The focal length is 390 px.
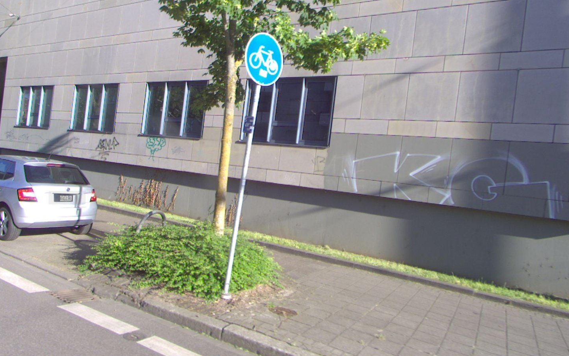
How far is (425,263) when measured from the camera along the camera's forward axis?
8283 millimetres

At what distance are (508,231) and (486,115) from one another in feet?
7.11

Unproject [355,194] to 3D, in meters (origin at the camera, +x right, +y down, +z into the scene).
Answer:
(1.62, 0.36, 9.05)

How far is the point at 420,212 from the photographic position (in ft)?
27.6

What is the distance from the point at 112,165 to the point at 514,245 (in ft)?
38.4

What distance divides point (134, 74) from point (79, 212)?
6.76 metres

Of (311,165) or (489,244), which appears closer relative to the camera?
(489,244)

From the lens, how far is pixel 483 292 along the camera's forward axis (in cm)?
654

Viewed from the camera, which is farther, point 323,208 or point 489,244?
point 323,208

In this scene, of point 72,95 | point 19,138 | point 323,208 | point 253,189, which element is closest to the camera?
point 323,208

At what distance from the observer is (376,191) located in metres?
8.69

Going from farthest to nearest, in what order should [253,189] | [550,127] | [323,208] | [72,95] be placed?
[72,95] > [253,189] > [323,208] > [550,127]

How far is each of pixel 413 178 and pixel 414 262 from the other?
1703 millimetres

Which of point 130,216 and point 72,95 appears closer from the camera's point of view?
point 130,216

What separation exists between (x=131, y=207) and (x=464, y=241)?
8.85 m

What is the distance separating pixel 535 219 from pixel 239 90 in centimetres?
588

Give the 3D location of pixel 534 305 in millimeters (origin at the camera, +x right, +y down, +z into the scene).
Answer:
(3784, 1859, 6165)

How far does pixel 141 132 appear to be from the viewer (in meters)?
12.3

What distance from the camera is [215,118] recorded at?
10905 millimetres

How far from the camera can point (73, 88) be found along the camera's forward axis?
14.2 m

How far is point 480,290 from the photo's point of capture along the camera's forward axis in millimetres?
6632

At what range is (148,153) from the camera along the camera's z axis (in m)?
12.1

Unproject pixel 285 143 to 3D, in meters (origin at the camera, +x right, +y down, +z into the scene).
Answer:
(0.01, -0.84, 9.93)
